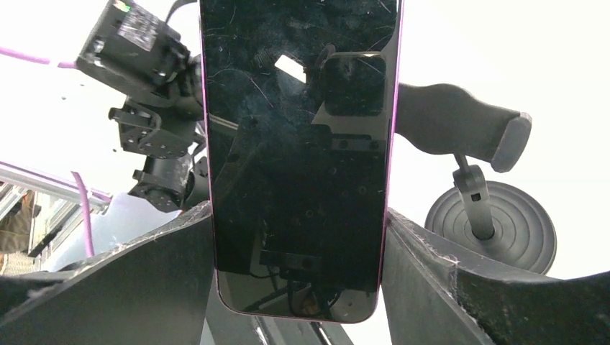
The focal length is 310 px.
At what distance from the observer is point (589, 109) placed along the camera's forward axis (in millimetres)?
306

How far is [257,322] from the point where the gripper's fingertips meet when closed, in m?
0.31

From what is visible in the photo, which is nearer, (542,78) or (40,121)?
(40,121)

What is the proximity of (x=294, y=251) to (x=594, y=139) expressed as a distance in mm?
335

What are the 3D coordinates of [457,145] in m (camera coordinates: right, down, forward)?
(0.077, -0.013, 0.154)

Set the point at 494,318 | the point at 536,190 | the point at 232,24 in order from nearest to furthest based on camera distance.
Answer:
the point at 494,318, the point at 232,24, the point at 536,190

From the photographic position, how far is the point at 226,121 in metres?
0.11

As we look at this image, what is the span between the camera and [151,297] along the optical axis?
77mm

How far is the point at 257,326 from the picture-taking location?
0.39 m

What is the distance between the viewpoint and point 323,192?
115 mm

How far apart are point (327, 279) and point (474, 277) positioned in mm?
70

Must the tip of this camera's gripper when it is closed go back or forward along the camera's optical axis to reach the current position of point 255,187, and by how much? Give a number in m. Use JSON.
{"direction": "back", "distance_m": 0.032}

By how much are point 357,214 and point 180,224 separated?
63mm

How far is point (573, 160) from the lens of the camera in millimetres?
295

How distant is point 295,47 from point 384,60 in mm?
29

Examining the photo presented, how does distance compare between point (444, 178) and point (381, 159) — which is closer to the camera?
point (381, 159)

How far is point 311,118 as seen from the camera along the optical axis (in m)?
0.11

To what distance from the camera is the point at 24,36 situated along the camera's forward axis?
19.42 inches

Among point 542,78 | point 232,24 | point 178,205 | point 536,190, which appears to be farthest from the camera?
point 178,205

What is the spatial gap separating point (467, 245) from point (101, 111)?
387mm

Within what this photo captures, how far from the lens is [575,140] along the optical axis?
30.1 centimetres

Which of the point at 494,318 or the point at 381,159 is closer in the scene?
the point at 494,318

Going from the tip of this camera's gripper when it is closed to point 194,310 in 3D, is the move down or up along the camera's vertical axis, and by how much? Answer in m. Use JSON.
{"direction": "down", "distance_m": 0.031}

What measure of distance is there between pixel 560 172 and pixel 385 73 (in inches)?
11.71

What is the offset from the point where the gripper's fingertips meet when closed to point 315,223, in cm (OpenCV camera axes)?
(0.7, 0.2, -3.1)

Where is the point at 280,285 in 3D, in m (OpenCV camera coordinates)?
(-0.009, 0.047, 0.127)

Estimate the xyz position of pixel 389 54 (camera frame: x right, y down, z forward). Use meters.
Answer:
(0.028, -0.038, 0.100)
